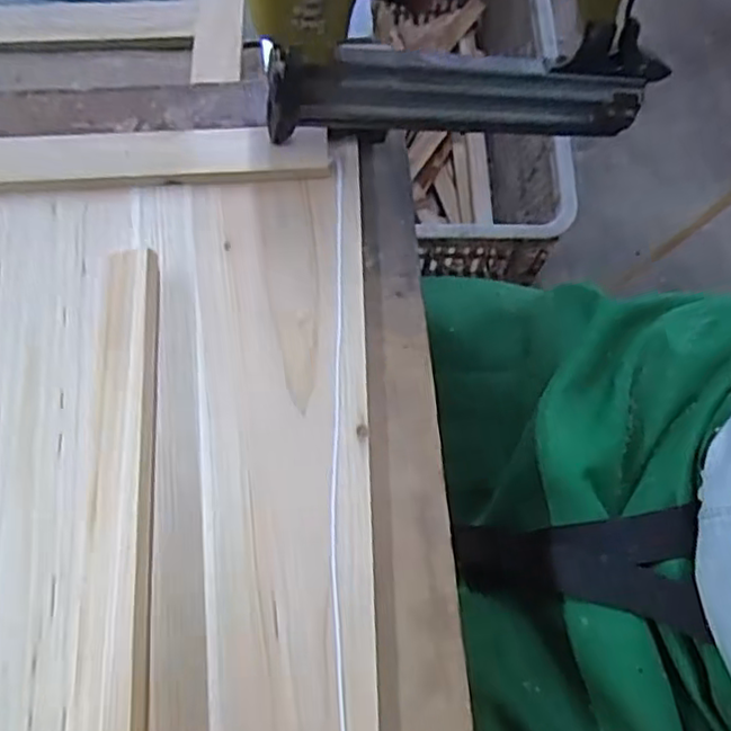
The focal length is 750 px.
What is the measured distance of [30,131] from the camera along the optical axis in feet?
1.289

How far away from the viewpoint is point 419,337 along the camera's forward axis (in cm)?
38.2

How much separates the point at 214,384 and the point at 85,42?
0.758 ft

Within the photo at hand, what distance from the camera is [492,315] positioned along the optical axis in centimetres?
50.5

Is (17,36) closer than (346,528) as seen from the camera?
No

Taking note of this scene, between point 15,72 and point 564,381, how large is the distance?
36.1 cm

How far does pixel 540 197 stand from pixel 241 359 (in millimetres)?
670

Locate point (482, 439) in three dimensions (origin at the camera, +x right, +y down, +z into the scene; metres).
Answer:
(0.076, 0.048, 0.484)

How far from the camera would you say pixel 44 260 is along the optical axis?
0.372m

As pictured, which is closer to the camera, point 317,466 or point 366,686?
point 366,686

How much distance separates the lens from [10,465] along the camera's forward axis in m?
0.332

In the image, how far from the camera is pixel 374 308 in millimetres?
384

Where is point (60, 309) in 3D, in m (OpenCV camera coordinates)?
(-0.148, -0.027, 0.361)

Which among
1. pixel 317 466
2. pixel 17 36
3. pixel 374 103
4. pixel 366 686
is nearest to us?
pixel 366 686

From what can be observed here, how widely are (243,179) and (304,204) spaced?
0.112 feet

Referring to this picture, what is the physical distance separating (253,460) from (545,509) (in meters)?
0.168

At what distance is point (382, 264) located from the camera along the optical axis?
1.297 ft

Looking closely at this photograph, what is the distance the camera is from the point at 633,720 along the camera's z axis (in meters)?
0.353

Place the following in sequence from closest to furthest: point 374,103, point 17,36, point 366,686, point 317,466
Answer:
point 366,686
point 317,466
point 374,103
point 17,36

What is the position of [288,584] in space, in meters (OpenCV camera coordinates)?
(-0.033, 0.095, 0.322)

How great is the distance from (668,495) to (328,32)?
275 millimetres

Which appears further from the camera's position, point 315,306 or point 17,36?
point 17,36

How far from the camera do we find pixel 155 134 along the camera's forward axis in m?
0.395
